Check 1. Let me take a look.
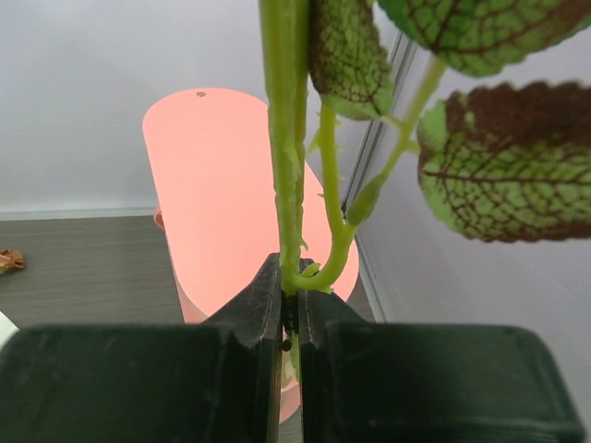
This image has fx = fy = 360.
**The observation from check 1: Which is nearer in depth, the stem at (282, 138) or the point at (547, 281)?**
the stem at (282, 138)

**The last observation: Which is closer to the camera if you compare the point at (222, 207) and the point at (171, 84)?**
the point at (222, 207)

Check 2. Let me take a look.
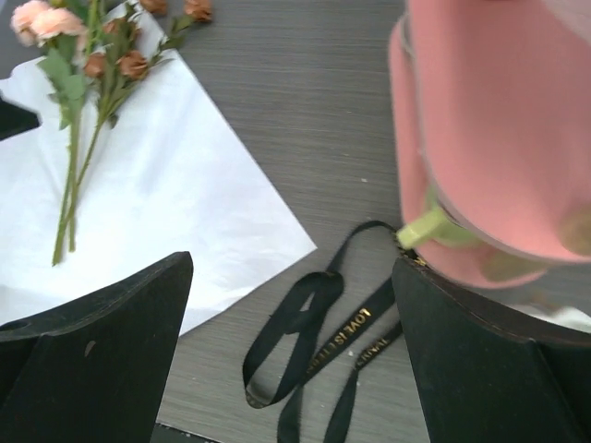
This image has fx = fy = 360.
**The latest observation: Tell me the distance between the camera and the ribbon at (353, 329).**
41.3 cm

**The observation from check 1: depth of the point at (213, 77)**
65.3 cm

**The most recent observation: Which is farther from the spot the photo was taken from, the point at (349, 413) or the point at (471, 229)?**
the point at (349, 413)

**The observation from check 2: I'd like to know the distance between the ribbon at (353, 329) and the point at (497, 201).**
23.1 cm

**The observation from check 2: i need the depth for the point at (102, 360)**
8.2 cm

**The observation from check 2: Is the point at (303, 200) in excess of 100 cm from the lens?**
no

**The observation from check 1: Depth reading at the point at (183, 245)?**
33.8 cm

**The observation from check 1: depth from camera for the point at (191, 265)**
32.6 cm

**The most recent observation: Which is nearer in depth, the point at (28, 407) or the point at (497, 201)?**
the point at (28, 407)

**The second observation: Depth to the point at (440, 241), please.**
38.5 cm

